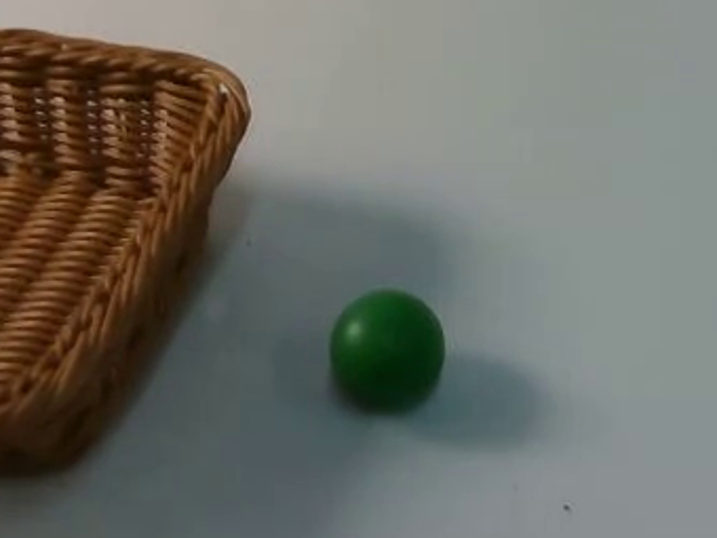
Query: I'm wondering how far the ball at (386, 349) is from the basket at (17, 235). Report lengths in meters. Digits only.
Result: 0.188
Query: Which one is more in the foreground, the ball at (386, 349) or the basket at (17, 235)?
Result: ball
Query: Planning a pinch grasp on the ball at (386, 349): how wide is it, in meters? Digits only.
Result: 0.043
